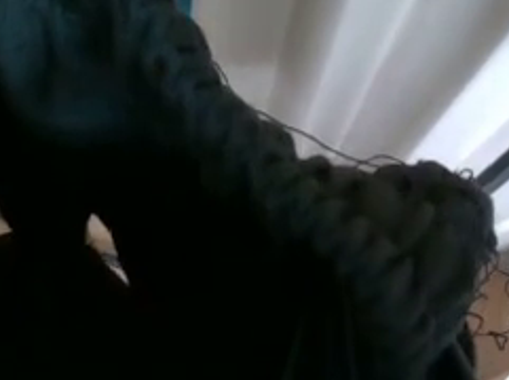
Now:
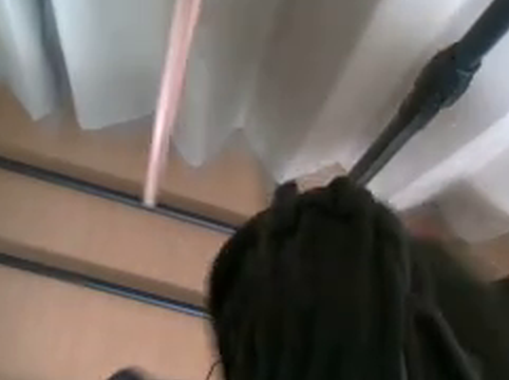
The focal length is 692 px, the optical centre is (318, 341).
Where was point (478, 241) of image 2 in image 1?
out of view
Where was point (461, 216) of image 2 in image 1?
out of view
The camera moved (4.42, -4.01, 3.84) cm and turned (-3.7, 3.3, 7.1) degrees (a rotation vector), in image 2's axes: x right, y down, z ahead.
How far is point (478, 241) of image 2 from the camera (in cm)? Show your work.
In image 1: out of view, so can't triangulate
Depth ~ 136.5 cm
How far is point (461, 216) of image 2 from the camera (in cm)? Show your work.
In image 1: out of view, so can't triangulate
Depth ~ 132.0 cm
